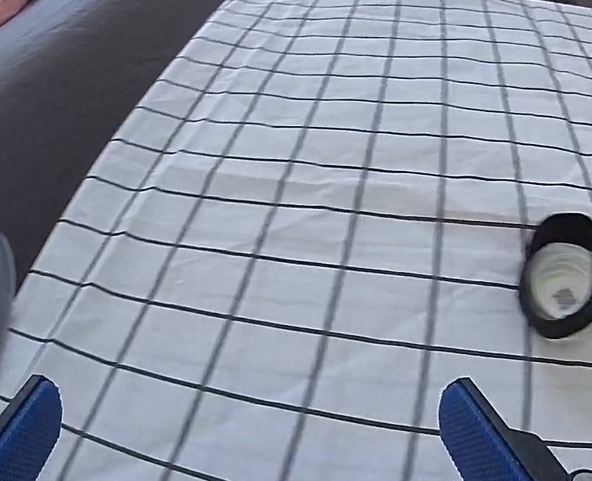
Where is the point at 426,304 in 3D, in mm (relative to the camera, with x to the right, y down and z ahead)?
(62, 30, 221)

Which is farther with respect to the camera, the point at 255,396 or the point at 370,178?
the point at 370,178

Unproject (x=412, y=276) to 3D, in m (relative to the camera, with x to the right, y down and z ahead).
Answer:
(0.058, 0.017, 0.234)

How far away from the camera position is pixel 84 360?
0.219m

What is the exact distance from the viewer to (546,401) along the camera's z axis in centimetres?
17.8

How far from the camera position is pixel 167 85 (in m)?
0.373

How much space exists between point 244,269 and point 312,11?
346mm

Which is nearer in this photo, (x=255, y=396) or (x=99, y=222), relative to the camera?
(x=255, y=396)

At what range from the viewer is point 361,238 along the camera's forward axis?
25.4cm

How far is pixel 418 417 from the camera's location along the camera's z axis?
0.185 meters

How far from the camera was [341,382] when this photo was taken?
0.201m

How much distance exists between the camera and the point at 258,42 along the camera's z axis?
1.398 feet

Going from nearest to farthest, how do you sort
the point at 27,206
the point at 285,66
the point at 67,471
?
the point at 67,471, the point at 285,66, the point at 27,206

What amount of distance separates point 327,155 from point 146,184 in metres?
0.120

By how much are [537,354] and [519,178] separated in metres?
0.117

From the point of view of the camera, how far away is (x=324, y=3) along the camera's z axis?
49.1 centimetres

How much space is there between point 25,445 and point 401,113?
0.306 meters

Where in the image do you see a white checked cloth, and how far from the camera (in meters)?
[369,162], 0.294 meters
